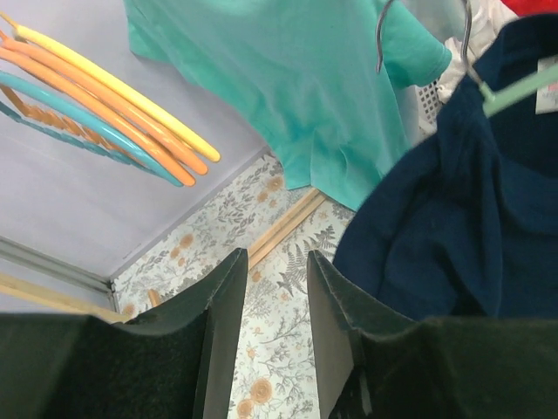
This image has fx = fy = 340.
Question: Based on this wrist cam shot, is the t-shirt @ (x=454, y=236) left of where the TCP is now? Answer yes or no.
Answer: No.

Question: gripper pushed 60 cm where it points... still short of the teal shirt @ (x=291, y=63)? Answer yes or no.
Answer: No.

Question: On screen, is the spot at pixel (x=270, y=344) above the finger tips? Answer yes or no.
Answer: No.

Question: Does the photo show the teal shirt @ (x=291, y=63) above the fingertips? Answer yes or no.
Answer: Yes.

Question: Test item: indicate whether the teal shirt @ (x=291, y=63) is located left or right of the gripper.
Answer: I'd say right.

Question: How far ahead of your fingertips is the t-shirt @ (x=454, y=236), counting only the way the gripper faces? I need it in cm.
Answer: Looks like 4.9 cm.

